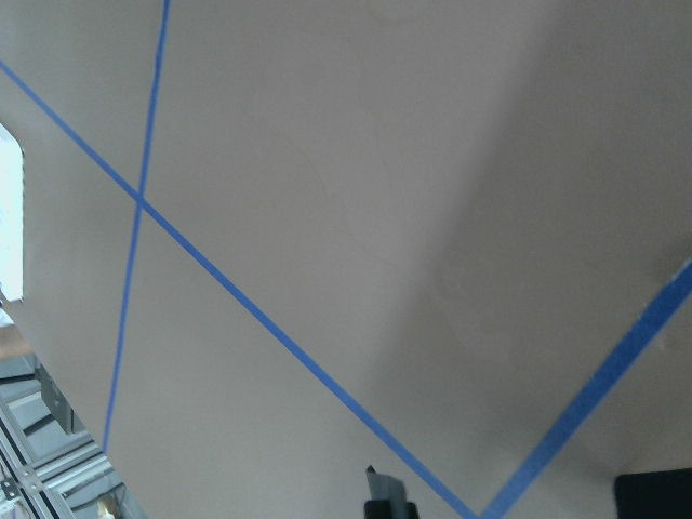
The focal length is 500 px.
Q1. Tell me the distance from the viewpoint to the point at (268, 140).
[a] 566 millimeters [b] 363 millimeters [c] 232 millimeters
A1. b

Q2. Give me the depth of the point at (4, 67).
[a] 622 millimeters [b] 338 millimeters [c] 183 millimeters [d] 99 millimeters
A2. a

Q3. what is distance of the point at (413, 460) to the camera
[a] 98 millimeters [b] 183 millimeters [c] 341 millimeters
A3. c

Q4. Need the closer of the point at (596, 193) and the point at (92, 182) to the camera.
[a] the point at (596, 193) [b] the point at (92, 182)
A4. a

Q5. The point at (413, 460) from the point at (4, 67), distance?
[a] 668 millimeters [b] 339 millimeters
A5. a

Q6. Give me the difference in range between the point at (181, 269) and the point at (599, 264), the first being farther.
[a] 494 millimeters [b] 108 millimeters [c] 231 millimeters
A6. c

Q7. what is distance between the point at (599, 264) and the point at (92, 182)
[a] 506 millimeters [b] 263 millimeters
A7. a

